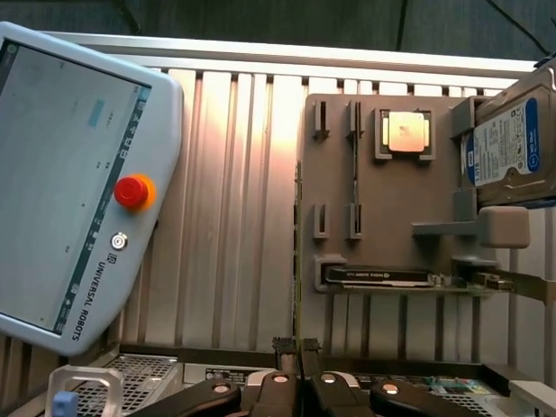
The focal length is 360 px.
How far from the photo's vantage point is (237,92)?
1.320 feet

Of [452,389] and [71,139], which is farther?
[71,139]

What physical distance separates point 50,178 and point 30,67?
11.7 centimetres

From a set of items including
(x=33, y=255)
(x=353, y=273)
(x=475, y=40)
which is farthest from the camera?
(x=475, y=40)

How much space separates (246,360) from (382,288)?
16.0 cm

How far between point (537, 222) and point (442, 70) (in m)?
0.202

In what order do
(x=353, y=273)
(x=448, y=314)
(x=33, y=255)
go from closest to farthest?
(x=353, y=273), (x=33, y=255), (x=448, y=314)

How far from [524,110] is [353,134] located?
0.488 ft

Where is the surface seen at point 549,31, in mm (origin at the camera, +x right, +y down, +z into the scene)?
(1016, -665, 1314)

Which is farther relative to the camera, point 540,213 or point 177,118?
point 540,213

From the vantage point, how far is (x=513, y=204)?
296 mm

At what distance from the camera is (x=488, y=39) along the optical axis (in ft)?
4.271

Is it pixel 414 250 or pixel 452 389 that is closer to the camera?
pixel 452 389

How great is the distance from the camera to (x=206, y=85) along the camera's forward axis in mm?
399

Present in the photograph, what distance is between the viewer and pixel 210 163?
392 mm

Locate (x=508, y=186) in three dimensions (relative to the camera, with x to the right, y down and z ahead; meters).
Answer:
(0.197, -0.018, 0.299)

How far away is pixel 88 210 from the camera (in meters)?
0.354

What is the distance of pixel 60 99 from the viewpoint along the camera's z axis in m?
0.362

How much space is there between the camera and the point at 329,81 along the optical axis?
40.0 centimetres

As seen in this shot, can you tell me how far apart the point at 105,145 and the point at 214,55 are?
159 millimetres

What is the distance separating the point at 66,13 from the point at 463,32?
145.5 centimetres

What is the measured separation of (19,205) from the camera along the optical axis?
14.11 inches

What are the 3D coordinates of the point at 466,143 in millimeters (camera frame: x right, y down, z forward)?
(196, -67, 366)
